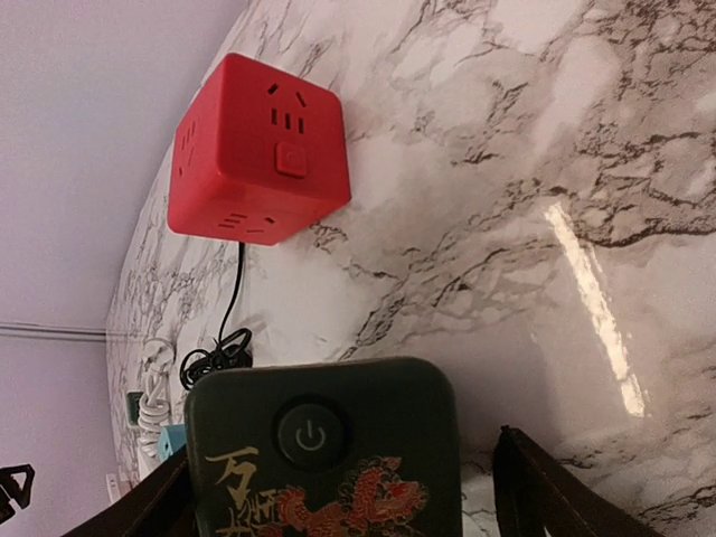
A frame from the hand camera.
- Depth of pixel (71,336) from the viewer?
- 843 mm.
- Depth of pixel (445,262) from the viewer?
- 120 mm.
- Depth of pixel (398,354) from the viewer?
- 131 mm.
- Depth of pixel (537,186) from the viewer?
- 98 mm.
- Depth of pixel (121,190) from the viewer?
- 499 mm.
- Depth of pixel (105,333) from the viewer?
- 896 mm.
